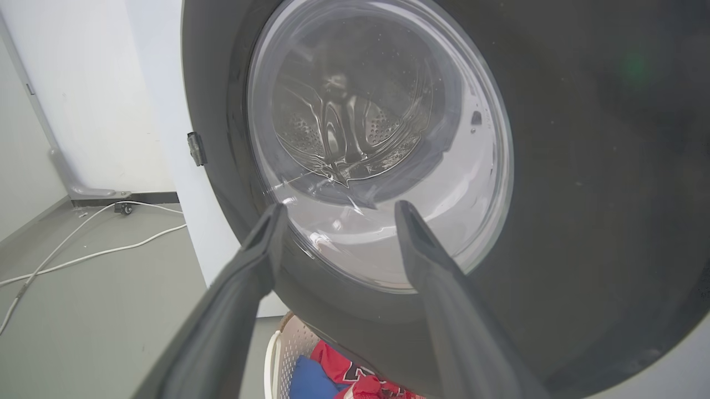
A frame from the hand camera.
**Question:** I need to know: is the spot at pixel x=152, y=219 over 50 cm from the camera?
**Answer:** Yes.

**Question:** What distance is the spot at pixel x=96, y=40 from the camera at? Round it.
**Answer:** About 78 cm.

**Question:** Camera distance of the spot at pixel x=87, y=200? Round it.
**Answer:** About 101 cm.

**Question:** Is the camera more than 20 cm away from the spot at pixel x=198, y=117?
**Answer:** Yes.

